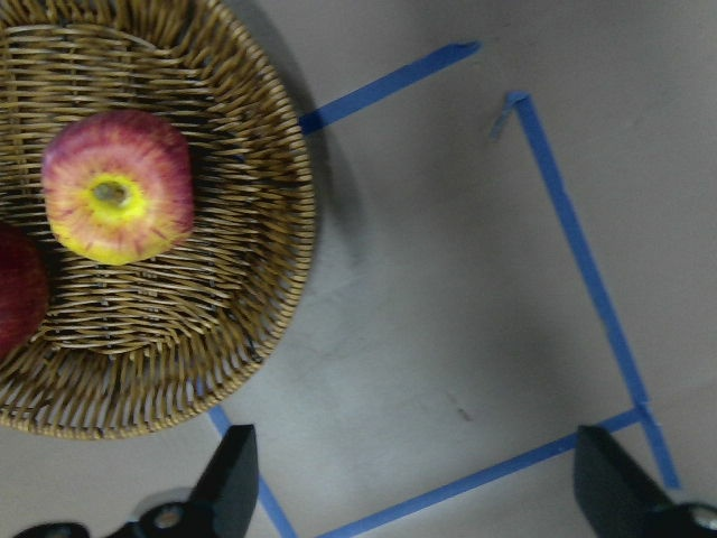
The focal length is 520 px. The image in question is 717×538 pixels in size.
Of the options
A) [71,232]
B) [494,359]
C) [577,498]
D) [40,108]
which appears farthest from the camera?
[494,359]

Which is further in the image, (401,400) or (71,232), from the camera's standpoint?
(401,400)

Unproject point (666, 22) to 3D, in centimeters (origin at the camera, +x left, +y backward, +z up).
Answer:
(-15.5, -26.3, 12.5)

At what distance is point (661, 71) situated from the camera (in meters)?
0.268

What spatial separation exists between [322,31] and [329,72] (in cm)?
1.9

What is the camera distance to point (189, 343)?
28.5 cm

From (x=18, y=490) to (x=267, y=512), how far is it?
148 millimetres

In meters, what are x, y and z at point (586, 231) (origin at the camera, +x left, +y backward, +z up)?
(-0.123, -0.286, 0.020)

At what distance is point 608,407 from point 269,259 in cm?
21.7

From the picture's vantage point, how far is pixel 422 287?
0.290 metres

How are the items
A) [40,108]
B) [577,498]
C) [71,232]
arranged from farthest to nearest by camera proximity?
[40,108] → [71,232] → [577,498]

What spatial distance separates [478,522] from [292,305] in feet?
0.605

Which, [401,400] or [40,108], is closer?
[40,108]

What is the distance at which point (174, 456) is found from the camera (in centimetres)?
30.3

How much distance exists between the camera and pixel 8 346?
0.797 ft

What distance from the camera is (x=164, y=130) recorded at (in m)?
0.231

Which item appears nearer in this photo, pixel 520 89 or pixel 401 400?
pixel 520 89

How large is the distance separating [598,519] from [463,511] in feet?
0.690

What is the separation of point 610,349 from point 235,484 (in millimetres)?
246

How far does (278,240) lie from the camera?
271 millimetres

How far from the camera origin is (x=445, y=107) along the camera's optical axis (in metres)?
0.269

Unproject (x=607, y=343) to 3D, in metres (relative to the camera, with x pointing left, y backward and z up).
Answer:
(-0.141, -0.300, -0.044)

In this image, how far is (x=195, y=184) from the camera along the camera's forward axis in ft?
0.877
